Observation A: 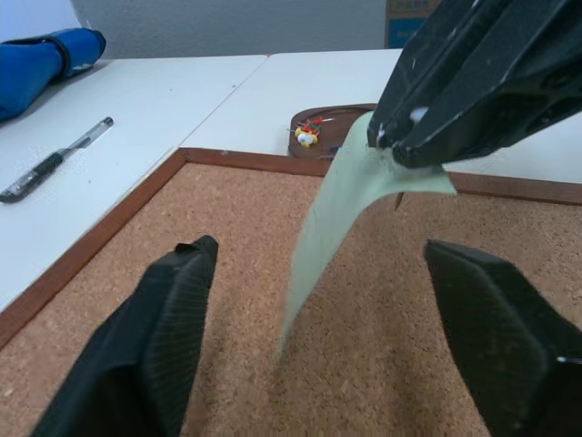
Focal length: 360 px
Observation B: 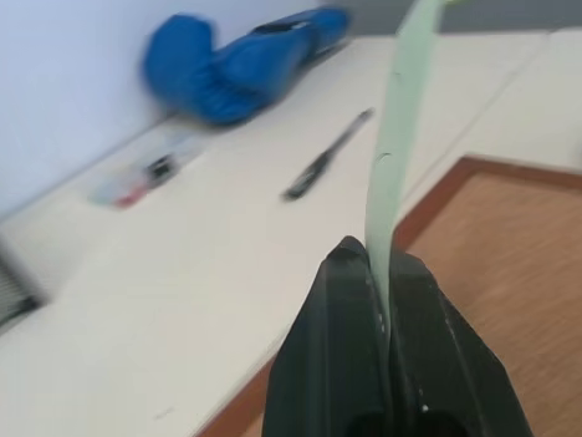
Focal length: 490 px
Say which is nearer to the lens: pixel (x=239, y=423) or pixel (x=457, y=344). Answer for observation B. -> pixel (x=457, y=344)
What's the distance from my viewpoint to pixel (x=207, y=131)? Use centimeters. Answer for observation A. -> 33.7 cm
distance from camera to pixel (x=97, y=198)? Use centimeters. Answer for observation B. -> 53.2 cm
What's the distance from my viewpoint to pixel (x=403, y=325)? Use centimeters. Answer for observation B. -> 6.7 cm
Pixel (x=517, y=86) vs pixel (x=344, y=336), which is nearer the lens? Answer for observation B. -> pixel (x=344, y=336)
